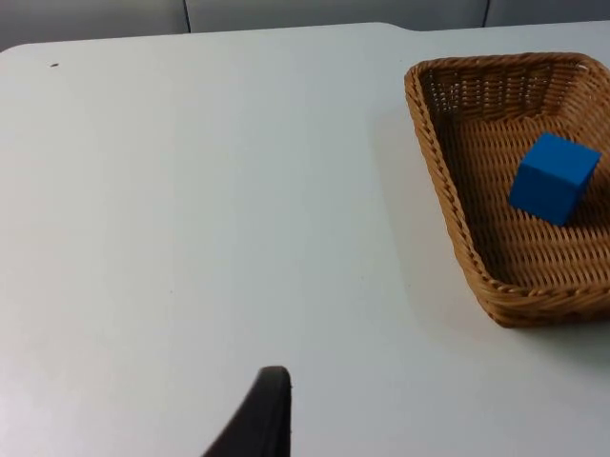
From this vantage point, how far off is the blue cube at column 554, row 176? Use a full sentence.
The z-distance from the camera to the blue cube at column 554, row 176 is 0.493 metres.
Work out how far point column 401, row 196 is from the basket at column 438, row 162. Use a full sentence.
Point column 401, row 196 and the basket at column 438, row 162 sit about 0.058 metres from each other.
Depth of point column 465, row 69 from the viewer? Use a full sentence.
From where the picture was taken, point column 465, row 69 is about 0.617 metres away.
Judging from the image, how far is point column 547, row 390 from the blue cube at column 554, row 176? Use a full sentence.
The estimated distance from the blue cube at column 554, row 176 to point column 547, row 390 is 0.178 metres.
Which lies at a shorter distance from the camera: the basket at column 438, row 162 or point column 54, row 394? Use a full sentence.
Of the basket at column 438, row 162 and point column 54, row 394, nearest the camera position is point column 54, row 394.
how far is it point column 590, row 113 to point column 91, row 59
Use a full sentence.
The vector from point column 590, row 113 to point column 91, row 59 has a length of 0.584 metres.
